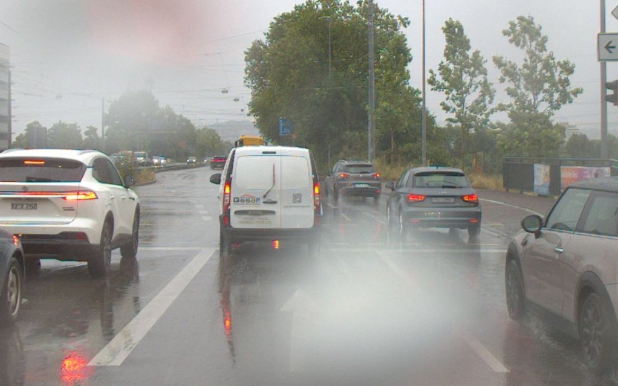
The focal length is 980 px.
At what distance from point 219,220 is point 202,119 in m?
1.60

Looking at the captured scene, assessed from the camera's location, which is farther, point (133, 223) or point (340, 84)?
point (340, 84)

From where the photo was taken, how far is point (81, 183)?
41.4 feet

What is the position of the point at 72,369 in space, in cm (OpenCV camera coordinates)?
(-297, 212, 1242)

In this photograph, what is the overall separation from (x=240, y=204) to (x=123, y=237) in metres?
3.50

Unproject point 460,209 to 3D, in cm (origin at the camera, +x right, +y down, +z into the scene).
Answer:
(307, 31, 1982)

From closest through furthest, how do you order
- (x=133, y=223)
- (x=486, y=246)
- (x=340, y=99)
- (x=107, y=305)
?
(x=107, y=305), (x=133, y=223), (x=486, y=246), (x=340, y=99)

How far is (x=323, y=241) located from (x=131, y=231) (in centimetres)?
317

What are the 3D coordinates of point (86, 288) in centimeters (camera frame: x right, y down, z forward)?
(-284, 116, 1255)

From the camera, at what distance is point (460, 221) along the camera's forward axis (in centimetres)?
1977

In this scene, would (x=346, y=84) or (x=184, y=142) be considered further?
(x=346, y=84)

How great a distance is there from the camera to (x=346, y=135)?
71.1 m

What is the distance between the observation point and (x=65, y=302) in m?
12.4

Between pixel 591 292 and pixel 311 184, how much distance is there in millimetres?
8994

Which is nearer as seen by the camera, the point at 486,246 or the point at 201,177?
the point at 201,177

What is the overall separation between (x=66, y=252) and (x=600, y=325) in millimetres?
7779

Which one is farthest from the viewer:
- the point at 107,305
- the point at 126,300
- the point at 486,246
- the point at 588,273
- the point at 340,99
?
the point at 340,99

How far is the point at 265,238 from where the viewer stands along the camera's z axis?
16048 millimetres

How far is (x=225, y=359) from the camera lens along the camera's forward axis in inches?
622

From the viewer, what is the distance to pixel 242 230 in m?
15.9

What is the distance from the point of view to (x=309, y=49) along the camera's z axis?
3127 inches

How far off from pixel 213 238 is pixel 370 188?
55.8ft

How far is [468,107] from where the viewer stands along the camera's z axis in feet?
161
